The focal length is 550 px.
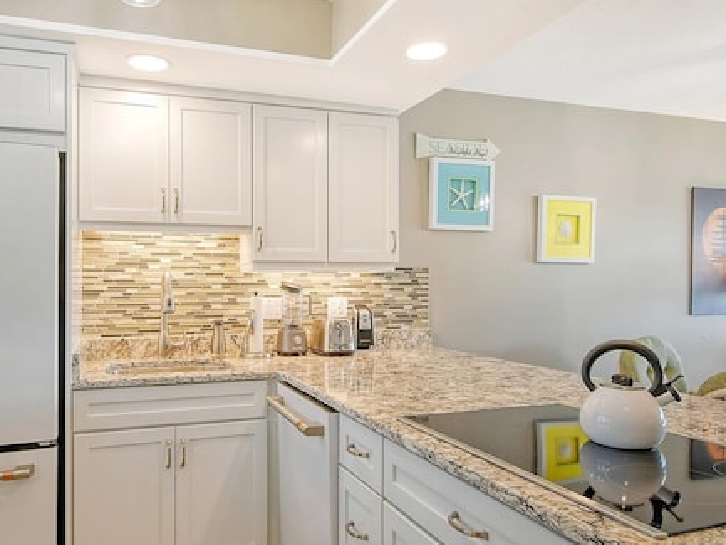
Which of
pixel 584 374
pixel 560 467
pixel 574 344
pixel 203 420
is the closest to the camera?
pixel 560 467

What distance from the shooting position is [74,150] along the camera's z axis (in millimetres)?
2146

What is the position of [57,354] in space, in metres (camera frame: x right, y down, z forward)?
(-1.12, 0.30, 1.87)

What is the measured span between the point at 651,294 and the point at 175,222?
127 inches

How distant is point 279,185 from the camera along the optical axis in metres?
2.61

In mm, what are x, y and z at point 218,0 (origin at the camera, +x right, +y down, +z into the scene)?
(-564, -1047, 2115)

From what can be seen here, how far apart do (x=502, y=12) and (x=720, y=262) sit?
326cm

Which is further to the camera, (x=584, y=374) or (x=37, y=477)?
(x=37, y=477)

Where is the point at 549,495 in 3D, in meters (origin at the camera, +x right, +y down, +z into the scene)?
(0.31, 0.38, 0.96)

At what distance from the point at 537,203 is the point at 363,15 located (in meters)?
1.95

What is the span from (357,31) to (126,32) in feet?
2.78

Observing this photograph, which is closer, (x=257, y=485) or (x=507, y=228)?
(x=257, y=485)

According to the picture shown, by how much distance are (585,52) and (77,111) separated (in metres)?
2.45

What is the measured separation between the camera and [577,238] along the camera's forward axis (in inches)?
146

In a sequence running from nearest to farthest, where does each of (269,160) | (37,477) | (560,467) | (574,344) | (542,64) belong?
(560,467) → (37,477) → (269,160) → (542,64) → (574,344)

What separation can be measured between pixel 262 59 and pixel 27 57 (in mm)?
863

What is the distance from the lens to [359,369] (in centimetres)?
229

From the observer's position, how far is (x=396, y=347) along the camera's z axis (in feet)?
10.0

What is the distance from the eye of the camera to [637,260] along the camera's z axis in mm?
3939

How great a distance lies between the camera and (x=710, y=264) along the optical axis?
4.22 metres

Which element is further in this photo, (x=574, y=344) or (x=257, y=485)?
(x=574, y=344)

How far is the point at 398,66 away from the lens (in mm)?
2322

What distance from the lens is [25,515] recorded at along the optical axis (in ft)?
5.82
